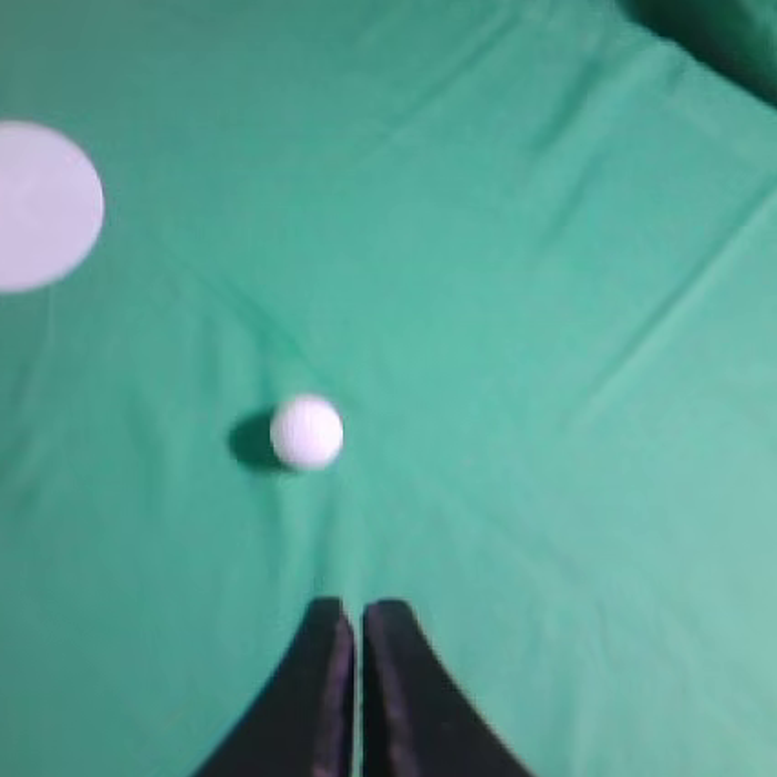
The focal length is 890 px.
Q1. If this photo were rotated 180 degrees, would the round white plate located at (8, 197) end up left of centre?
A1. no

Q2. To bring the round white plate located at (8, 197) to the middle of the view, should the viewport pan right or left?
A2. left

